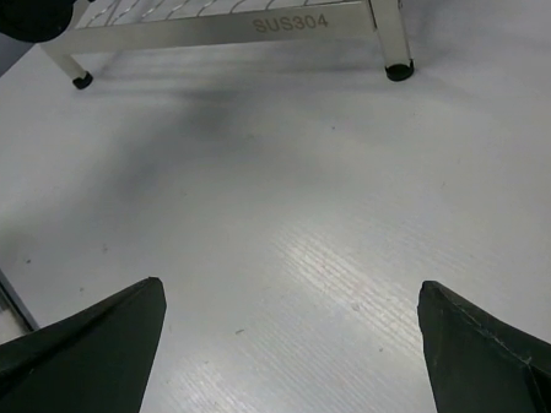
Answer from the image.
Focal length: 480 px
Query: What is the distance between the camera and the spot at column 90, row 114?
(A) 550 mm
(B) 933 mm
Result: (A) 550 mm
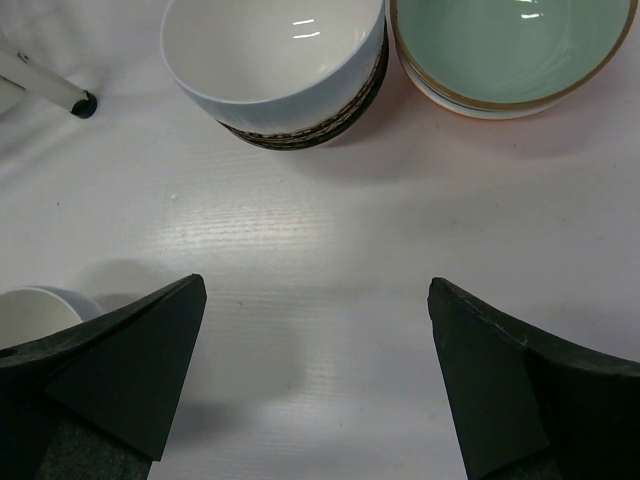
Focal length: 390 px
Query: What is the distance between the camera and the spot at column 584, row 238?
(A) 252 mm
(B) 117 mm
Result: (A) 252 mm
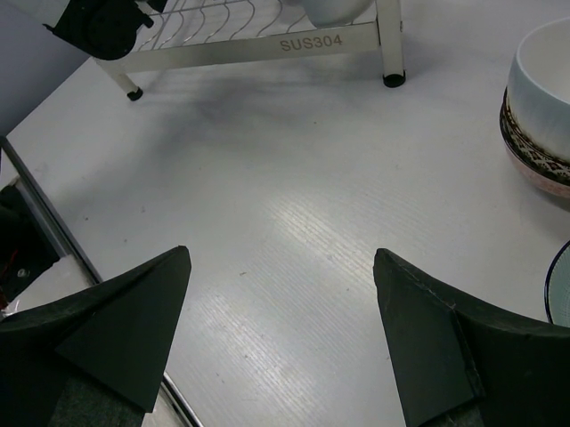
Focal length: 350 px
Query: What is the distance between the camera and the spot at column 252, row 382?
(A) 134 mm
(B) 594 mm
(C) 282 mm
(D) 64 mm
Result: (C) 282 mm
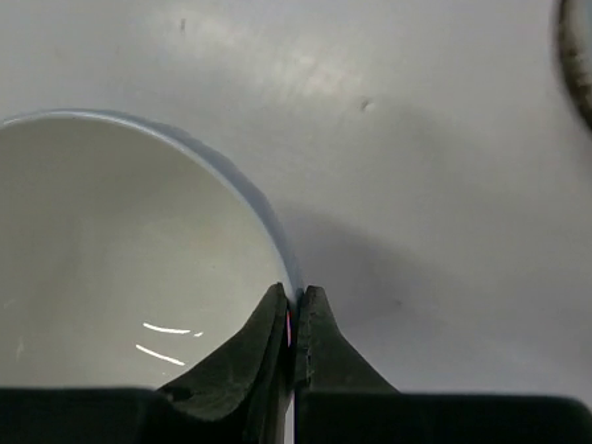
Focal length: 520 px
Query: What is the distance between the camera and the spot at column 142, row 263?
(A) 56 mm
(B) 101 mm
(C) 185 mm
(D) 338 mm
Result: (C) 185 mm
